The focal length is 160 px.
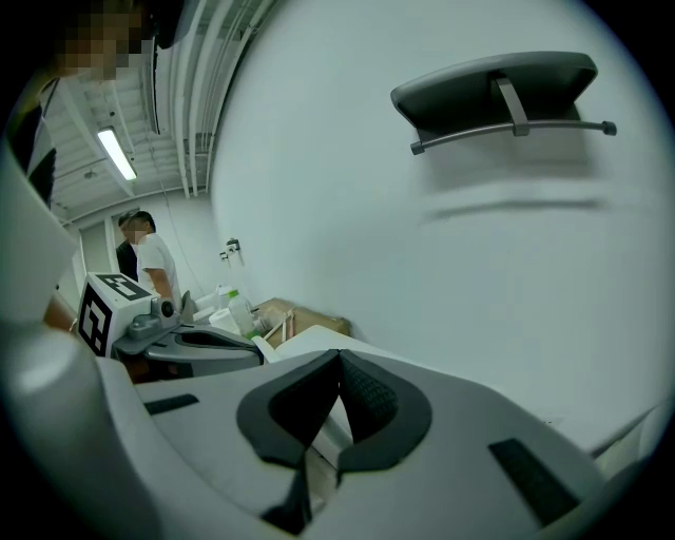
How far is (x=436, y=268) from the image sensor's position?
0.857ft

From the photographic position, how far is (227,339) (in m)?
0.135

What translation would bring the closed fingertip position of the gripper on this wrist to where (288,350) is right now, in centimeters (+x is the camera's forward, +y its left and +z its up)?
(16.7, 8.8, -9.9)

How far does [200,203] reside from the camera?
2.545 m

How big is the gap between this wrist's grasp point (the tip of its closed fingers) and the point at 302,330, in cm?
41.4

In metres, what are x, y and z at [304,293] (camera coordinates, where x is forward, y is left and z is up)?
(0.639, 0.142, -0.098)

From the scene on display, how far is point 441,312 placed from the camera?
272mm

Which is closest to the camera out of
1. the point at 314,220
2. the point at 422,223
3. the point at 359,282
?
the point at 422,223

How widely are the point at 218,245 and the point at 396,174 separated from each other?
356.4cm

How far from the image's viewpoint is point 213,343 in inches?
5.19

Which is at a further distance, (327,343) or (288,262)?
(288,262)

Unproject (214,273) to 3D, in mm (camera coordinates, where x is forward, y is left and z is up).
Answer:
(2781, 2554, -79)

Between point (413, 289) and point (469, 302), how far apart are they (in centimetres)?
10.8

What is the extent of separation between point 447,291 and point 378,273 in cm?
15.2

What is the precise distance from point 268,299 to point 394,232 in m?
1.013

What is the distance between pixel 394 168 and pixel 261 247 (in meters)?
0.839

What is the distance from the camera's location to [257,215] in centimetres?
79.3

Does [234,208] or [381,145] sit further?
[234,208]

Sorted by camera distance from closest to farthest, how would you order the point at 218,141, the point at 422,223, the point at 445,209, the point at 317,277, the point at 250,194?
the point at 445,209 → the point at 422,223 → the point at 317,277 → the point at 250,194 → the point at 218,141

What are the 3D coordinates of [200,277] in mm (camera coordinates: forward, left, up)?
(2620, 2793, -163)

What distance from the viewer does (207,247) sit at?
2.682 meters

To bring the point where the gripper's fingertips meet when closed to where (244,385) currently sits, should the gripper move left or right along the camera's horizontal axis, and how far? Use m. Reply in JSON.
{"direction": "left", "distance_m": 0.031}

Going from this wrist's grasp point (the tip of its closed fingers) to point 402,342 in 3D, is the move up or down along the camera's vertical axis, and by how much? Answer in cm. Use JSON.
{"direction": "down", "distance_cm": 12.5}

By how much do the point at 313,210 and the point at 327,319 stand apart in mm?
345

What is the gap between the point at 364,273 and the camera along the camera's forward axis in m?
0.385

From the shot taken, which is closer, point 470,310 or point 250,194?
point 470,310

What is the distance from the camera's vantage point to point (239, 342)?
0.443 ft
